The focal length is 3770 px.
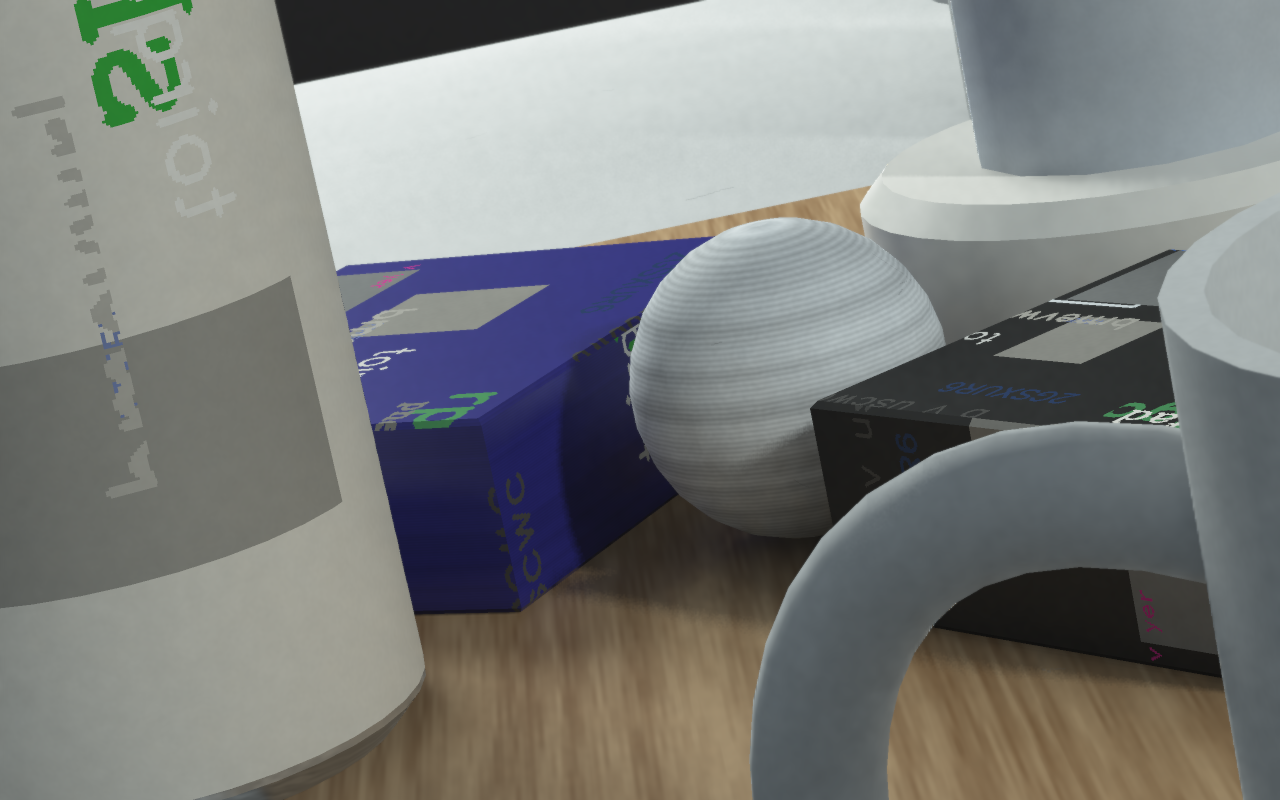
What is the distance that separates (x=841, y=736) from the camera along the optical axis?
0.264m

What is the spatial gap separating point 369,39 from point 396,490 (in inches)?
163.38

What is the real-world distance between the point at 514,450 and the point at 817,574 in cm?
23.9

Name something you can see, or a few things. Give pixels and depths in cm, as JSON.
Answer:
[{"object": "ball", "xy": [767, 363], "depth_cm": 48.3}]

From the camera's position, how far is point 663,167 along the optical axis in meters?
0.772

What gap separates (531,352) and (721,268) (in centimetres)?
4.2

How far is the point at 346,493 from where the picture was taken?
45.0 cm

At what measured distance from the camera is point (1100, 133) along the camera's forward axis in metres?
0.522

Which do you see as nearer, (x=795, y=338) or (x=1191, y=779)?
(x=1191, y=779)

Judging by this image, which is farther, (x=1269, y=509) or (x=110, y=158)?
(x=110, y=158)

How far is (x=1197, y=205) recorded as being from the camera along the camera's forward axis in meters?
0.506

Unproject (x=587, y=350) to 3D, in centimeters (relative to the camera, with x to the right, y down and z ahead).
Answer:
(-0.7, -0.7, 51.8)

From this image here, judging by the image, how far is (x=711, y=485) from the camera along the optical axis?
1.615 ft

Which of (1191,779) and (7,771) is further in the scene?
(7,771)

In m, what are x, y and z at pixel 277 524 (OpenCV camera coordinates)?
(-0.042, 0.015, 0.440)

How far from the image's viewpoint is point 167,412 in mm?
430

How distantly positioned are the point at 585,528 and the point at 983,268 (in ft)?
0.214

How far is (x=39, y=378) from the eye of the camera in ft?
1.397
